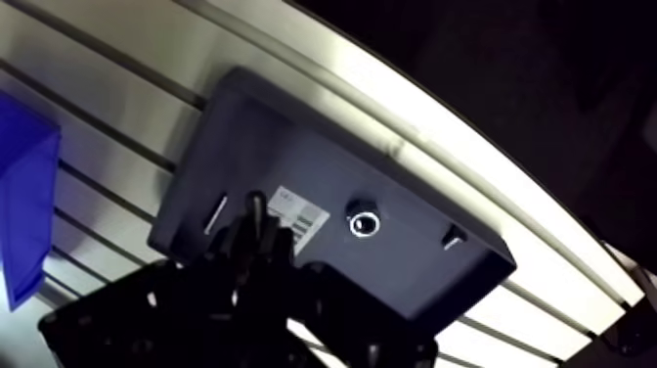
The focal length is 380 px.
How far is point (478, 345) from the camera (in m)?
0.312
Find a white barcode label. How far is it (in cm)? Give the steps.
Pixel: (302, 216)
Opposite edges: (271, 199), (313, 235)
Apparent span = √((313 − 271)² + (235 − 199)²) = 55 px
True span ≈ 3.6 cm
Depth = focal length × true span / apparent span = 380 × 3.6 / 55 = 24.9 cm
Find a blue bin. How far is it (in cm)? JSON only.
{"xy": [28, 133], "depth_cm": 18.9}
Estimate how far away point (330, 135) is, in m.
0.185
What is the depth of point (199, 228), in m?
0.240
